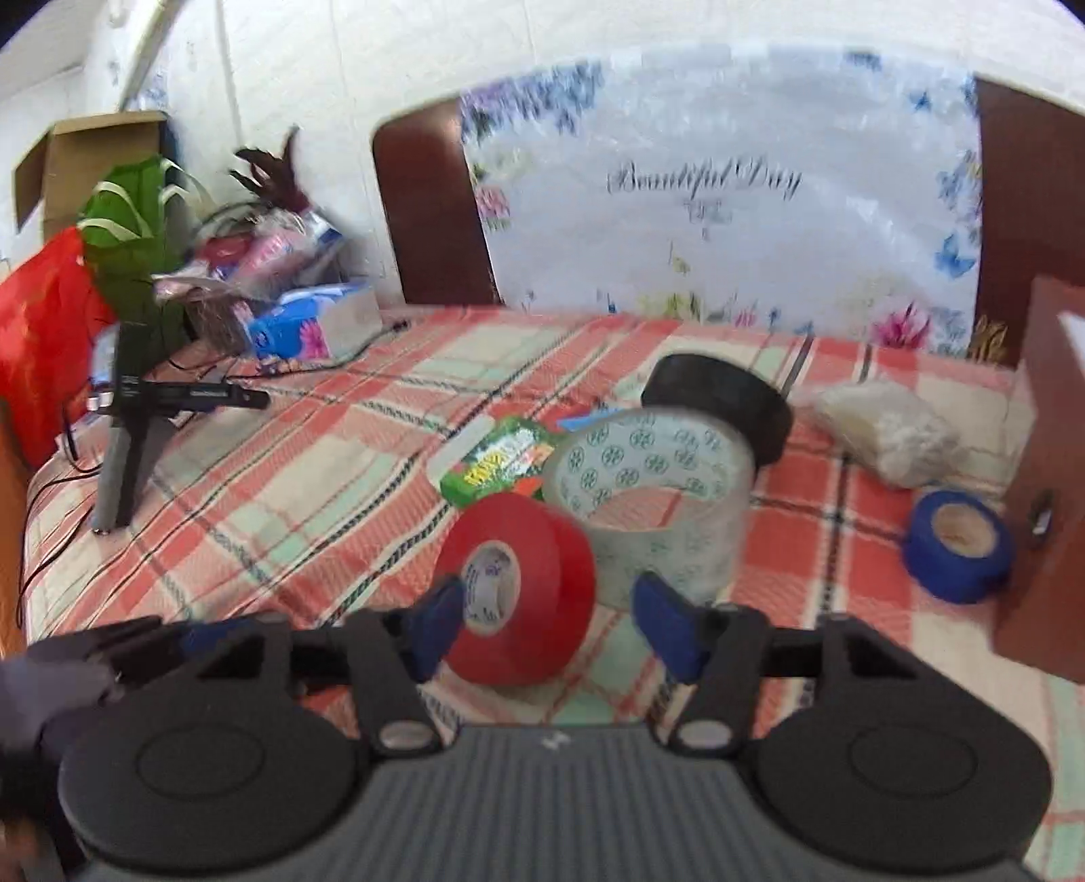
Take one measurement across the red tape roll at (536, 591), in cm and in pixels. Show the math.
Physical size ~ 7.1 cm
Edge pixels: (503, 492), (529, 686)
Apparent size = sqrt((529 - 503)**2 + (686 - 492)**2) = 196 px
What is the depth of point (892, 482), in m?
0.21
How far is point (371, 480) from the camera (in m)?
0.31
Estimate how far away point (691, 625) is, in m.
0.10
